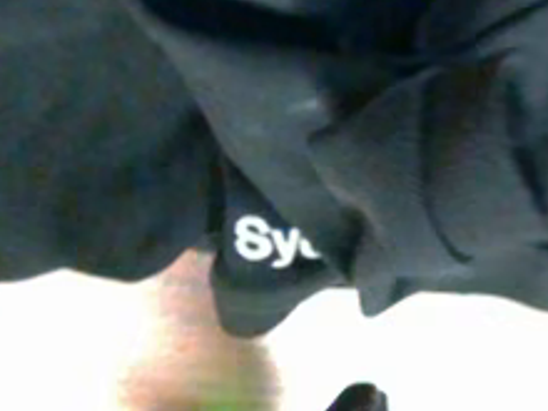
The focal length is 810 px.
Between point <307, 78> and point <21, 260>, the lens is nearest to point <307, 78>.
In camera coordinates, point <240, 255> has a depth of 7 in.
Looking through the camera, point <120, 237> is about 8 in away.
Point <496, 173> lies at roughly 5 in from the camera.
